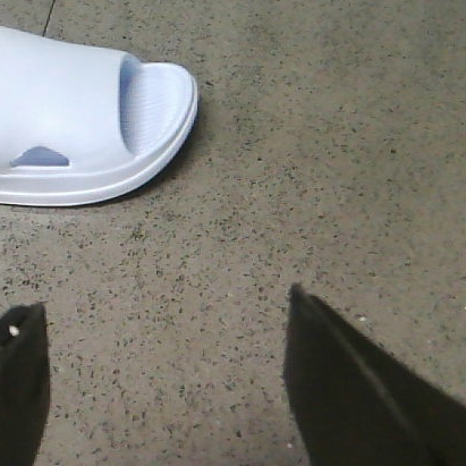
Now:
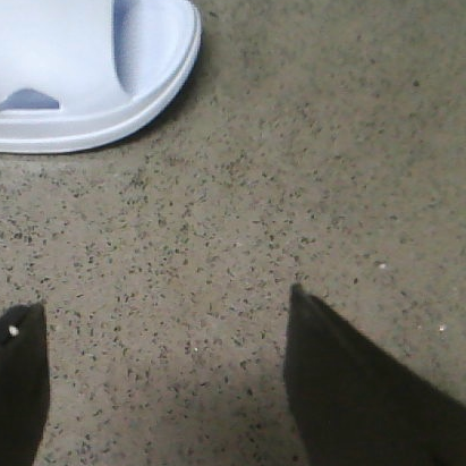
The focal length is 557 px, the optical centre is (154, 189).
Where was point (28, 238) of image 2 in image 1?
[35, 285]
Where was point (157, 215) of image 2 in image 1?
[154, 266]
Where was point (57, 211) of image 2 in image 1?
[62, 260]
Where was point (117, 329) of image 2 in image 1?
[116, 372]
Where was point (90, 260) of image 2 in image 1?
[92, 306]
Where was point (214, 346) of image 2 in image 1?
[207, 390]
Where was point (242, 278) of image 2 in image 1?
[233, 327]
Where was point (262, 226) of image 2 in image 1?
[252, 278]
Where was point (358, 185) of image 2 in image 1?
[340, 242]
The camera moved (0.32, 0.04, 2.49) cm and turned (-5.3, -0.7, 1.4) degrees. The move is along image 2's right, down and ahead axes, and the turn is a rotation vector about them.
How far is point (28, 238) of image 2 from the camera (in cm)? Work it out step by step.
In image 1: (35, 285)
Lens distortion: small
With the camera's turn undone = (35, 285) rotated by (5.3, 0.7, -1.4) degrees = (45, 235)
Shift in x = 45 - 28 = 17 px
Pixels from centre = 45 - 154 = -109 px
Depth = (focal length × move right - pixels from centre × move ahead) / shift = (557 × 0.32 - (-109) × 2.49) / 17 = (178.24 - (-271.41)) / 17 = 449.65 / 17 = 26.4 cm
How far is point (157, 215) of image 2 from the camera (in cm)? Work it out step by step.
In image 1: (154, 266)
Lens distortion: small
With the camera's turn undone = (154, 266) rotated by (5.3, 0.7, -1.4) degrees = (162, 214)
Shift in x = 162 - 157 = 5 px, too small to triangulate
Depth ≈ 27.3 cm
